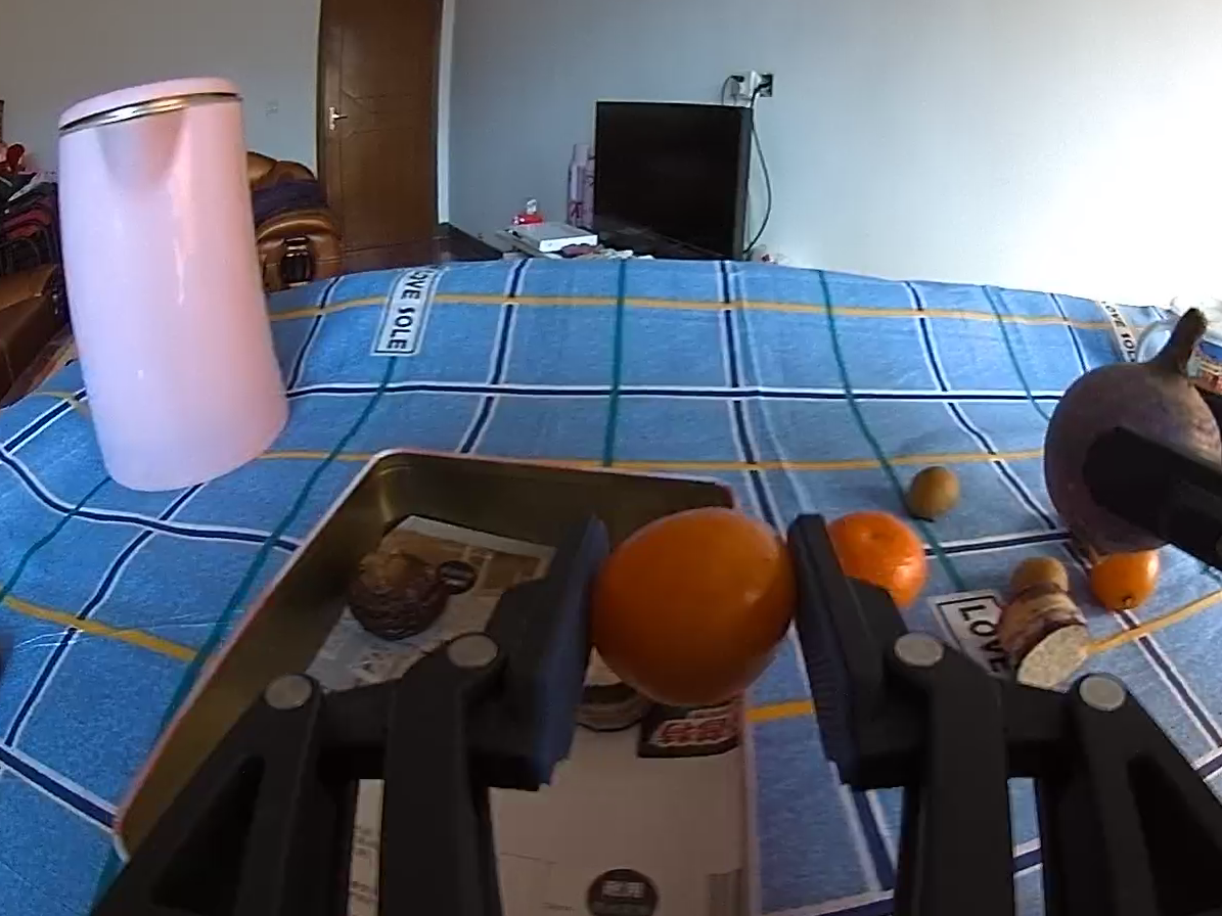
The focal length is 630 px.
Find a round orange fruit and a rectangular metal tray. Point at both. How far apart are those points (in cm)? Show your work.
Round orange fruit: at (694, 602), depth ~ 9.2 cm
Rectangular metal tray: at (548, 478), depth ~ 23.9 cm
Gap in the image plane ~ 5.8 cm
Depth gap = 23.9 - 9.2 = 14.7 cm
Straight-line distance = sqrt(gap in the image plane**2 + depth gap**2) = sqrt(5.8**2 + 14.7**2) = 15.8 cm
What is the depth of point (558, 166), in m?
2.720
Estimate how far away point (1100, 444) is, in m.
0.113
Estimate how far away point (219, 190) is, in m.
0.247
